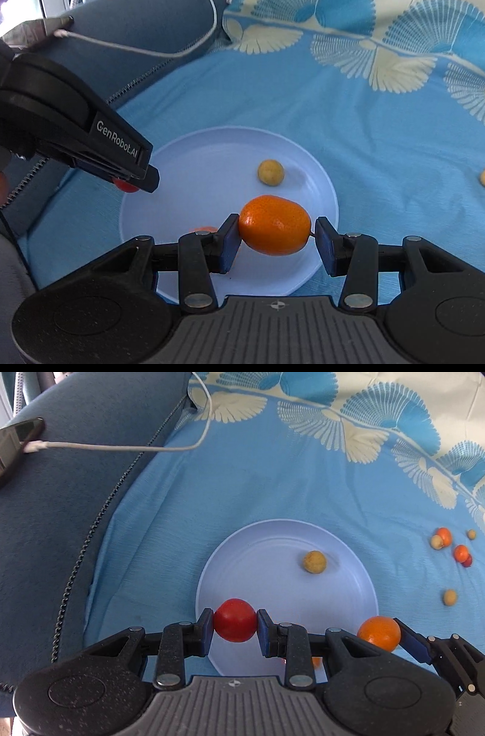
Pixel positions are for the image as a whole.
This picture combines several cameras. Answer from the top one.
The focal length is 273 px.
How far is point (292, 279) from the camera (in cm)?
19.5
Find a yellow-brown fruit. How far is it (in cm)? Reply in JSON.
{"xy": [270, 172], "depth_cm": 26.8}
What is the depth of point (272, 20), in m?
0.550
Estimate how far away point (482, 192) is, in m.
0.273
